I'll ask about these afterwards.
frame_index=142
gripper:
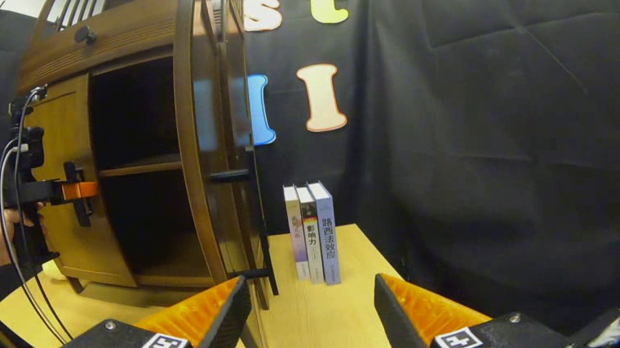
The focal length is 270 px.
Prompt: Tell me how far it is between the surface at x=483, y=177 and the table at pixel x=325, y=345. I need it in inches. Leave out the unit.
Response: 21

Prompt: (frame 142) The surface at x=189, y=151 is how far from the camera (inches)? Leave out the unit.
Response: 5

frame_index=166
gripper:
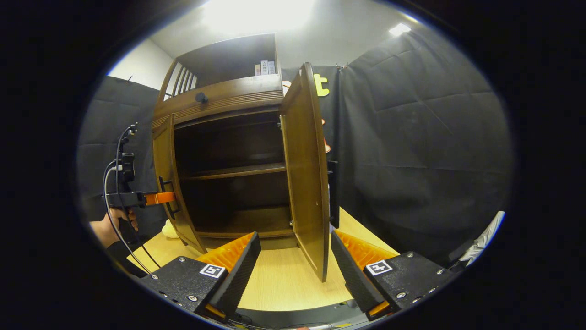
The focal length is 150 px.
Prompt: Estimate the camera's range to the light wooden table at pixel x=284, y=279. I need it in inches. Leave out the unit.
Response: 11

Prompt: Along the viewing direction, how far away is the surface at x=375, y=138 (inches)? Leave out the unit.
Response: 28

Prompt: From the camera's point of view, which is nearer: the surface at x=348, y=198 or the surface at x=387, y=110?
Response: surface at x=387, y=110

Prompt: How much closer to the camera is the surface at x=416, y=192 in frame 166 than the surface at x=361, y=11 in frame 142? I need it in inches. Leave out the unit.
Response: 13

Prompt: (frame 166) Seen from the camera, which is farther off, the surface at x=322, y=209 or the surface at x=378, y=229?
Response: surface at x=378, y=229

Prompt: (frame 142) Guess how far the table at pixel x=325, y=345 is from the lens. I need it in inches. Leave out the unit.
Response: 13

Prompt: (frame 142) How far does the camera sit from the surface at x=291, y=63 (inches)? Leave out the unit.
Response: 34

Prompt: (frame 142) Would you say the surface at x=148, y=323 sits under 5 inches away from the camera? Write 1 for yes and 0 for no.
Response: 1

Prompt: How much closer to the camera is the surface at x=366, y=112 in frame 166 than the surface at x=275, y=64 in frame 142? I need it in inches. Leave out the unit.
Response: 4

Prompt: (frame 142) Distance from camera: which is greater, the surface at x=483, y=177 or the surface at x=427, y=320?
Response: surface at x=483, y=177

